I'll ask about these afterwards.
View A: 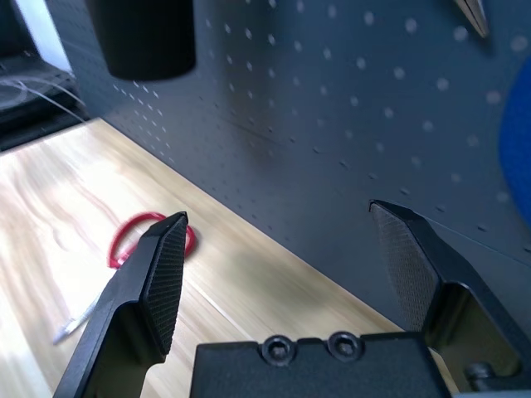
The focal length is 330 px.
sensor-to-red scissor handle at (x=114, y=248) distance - 328 millimeters
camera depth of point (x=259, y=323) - 283 millimeters
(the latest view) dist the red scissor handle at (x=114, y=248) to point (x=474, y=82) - 322 millimeters
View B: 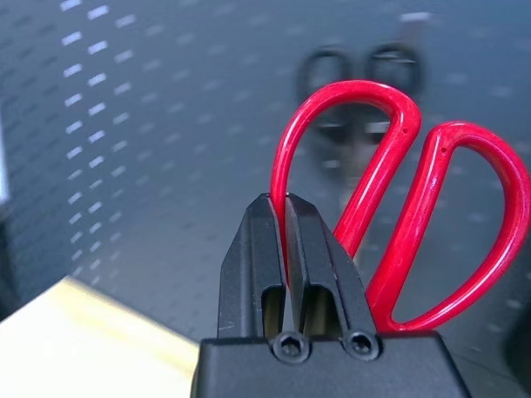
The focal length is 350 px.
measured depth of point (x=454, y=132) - 128 millimeters
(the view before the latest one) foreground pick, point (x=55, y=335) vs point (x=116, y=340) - Point (x=116, y=340)
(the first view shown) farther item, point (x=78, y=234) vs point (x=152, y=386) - Point (x=78, y=234)
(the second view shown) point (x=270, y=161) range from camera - 245 millimeters
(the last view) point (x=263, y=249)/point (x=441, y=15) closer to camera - Point (x=263, y=249)
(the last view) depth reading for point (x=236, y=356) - 65 millimeters
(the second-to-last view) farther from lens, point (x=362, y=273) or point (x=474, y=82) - Point (x=362, y=273)
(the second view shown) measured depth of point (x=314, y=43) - 211 millimeters
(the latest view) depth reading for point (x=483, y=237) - 213 millimeters
